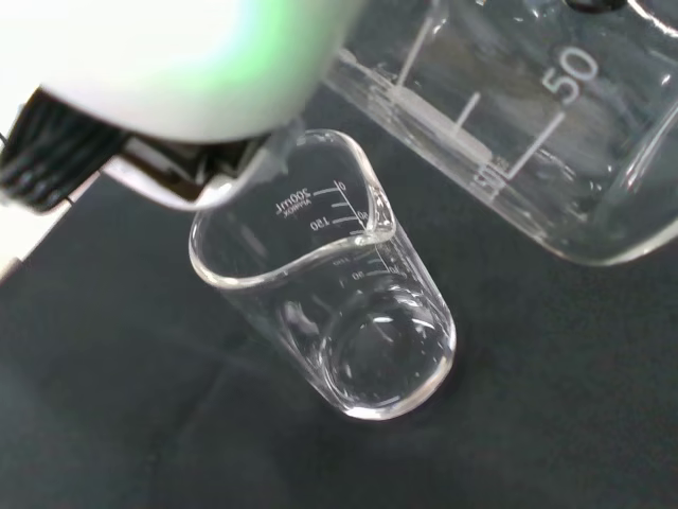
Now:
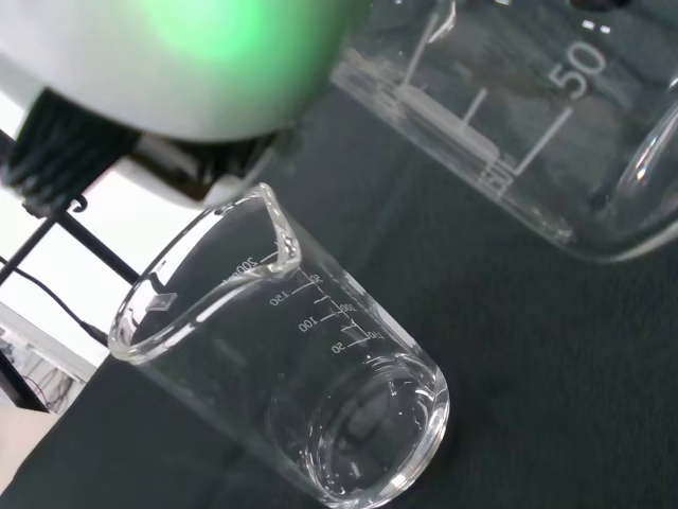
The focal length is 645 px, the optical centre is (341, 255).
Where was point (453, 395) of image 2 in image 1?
[459, 333]
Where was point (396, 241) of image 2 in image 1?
[404, 166]
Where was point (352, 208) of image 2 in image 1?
[355, 114]
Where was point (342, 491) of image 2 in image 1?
[355, 400]
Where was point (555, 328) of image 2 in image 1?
[556, 296]
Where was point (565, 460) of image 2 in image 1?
[554, 412]
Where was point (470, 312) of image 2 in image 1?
[478, 260]
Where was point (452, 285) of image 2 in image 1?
[461, 230]
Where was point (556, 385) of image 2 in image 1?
[553, 347]
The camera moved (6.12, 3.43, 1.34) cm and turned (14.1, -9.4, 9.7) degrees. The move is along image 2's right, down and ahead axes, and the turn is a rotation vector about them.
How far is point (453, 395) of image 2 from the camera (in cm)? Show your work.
Match in image 1: (459, 333)
Lens distortion: small
Without the rotation = (459, 333) rotated by (-14.1, 9.4, -9.7) degrees = (611, 477)
Shift in x = 611 - 453 = 158 px
Pixels from centre = 611 - 341 = 270 px
Depth = (focal length × move right - pixels from centre × move ahead) / shift = (645 × 6.12 - 270 × 1.34) / 158 = (3947.4 - 361.8) / 158 = 3585.6 / 158 = 22.7 cm
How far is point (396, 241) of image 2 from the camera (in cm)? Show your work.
Match in image 1: (404, 166)
Lens distortion: small
Without the rotation = (404, 166) rotated by (-14.1, 9.4, -9.7) degrees = (510, 306)
Shift in x = 510 - 396 = 114 px
Pixels from centre = 510 - 341 = 169 px
Depth = (focal length × move right - pixels from centre × move ahead) / shift = (645 × 6.12 - 169 × 1.34) / 114 = (3947.4 - 226.46) / 114 = 3720.94 / 114 = 32.6 cm
